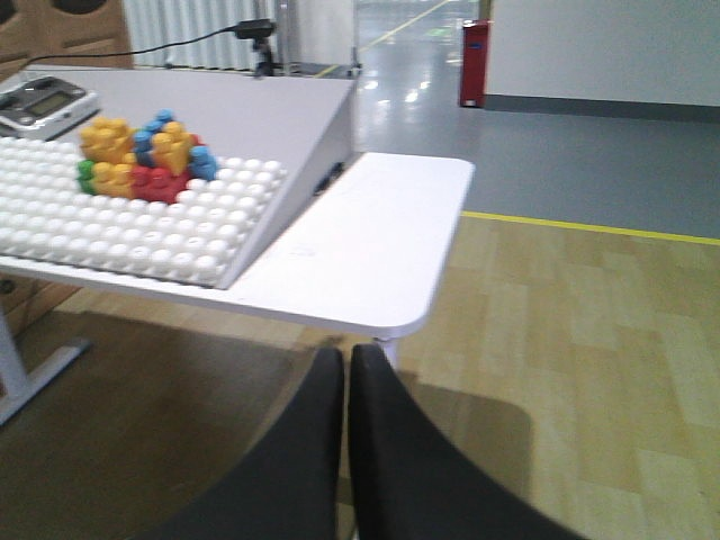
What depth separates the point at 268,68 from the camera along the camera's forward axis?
1.139 metres

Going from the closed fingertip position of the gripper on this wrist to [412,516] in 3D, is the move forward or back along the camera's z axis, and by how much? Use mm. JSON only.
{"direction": "back", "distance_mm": 59}

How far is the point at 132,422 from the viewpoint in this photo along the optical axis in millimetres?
1365

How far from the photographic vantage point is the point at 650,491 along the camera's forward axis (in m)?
1.188

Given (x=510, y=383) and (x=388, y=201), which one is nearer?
(x=388, y=201)

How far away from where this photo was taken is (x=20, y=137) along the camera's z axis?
979 mm

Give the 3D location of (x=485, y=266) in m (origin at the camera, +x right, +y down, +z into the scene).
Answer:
(0.499, 0.072, 2.036)

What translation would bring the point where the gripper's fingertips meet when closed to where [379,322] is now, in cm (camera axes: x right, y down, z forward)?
(3.4, 5.5, 49.9)

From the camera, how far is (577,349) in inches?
63.27

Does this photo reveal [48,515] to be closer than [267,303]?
No

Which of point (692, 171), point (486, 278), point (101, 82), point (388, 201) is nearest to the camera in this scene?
point (388, 201)

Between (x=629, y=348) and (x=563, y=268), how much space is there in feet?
1.481

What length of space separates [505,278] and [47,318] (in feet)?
4.957

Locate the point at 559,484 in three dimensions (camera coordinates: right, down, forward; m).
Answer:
(0.452, 0.511, 1.206)

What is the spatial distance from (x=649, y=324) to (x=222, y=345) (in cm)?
128.4

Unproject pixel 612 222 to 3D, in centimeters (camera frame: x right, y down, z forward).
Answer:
(111.9, -10.2, 238.1)

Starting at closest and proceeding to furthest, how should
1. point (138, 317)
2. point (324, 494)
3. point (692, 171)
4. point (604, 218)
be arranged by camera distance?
point (324, 494) < point (138, 317) < point (604, 218) < point (692, 171)

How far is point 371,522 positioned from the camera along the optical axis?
0.217ft

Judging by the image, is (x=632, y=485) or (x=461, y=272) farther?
(x=461, y=272)

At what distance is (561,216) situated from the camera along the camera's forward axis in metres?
2.434

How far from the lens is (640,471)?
1.231 metres

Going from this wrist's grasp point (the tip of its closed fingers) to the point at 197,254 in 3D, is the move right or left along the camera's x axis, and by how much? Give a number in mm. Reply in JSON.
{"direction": "left", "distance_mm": 190}

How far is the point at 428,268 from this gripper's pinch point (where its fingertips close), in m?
0.610

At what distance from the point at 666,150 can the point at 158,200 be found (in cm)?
321.4

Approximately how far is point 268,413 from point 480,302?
80.4 centimetres

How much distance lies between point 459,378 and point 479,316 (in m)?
0.303

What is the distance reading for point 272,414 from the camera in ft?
4.560
